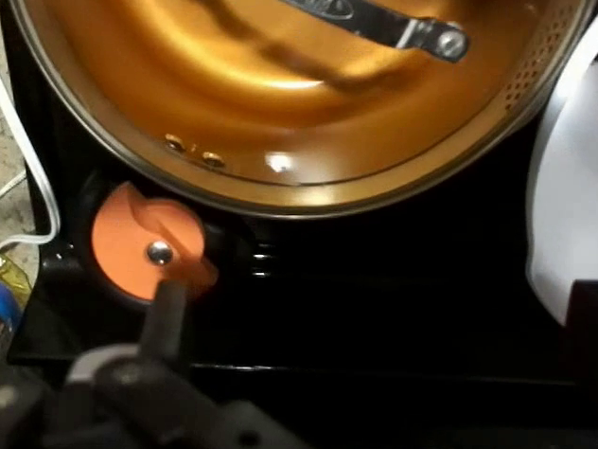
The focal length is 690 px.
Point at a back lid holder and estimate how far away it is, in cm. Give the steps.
Pixel: (136, 240)
Endpoints: (91, 224), (217, 275)
Apparent size = √((217 - 91)² + (275 - 224)²) = 136 px
Actual size ≈ 6.2 cm
Distance = focal length · actual size / apparent size = 690 · 6.2 / 136 = 31.5 cm
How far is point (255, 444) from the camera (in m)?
0.091
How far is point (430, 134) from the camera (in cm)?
33.9
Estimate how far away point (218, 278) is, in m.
0.326
